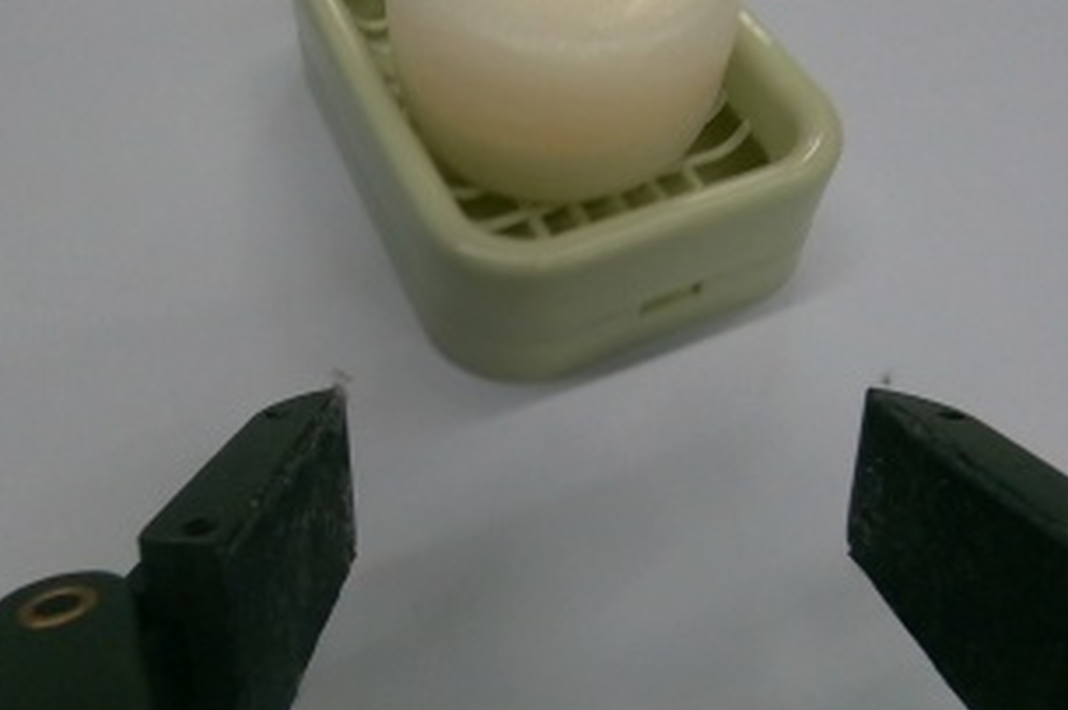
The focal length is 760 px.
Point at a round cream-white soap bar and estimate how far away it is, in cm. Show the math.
Location: (562, 68)
Opposite edges: (404, 87), (719, 87)
Apparent size = 719 − 404 = 315 px
Real size ≈ 5.7 cm
Distance = focal length × real size / apparent size = 760 × 5.7 / 315 = 13.8 cm
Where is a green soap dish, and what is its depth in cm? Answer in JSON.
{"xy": [544, 285], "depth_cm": 12.9}
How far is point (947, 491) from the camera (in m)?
0.08
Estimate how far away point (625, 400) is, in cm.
14.9
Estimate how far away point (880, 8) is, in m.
0.21
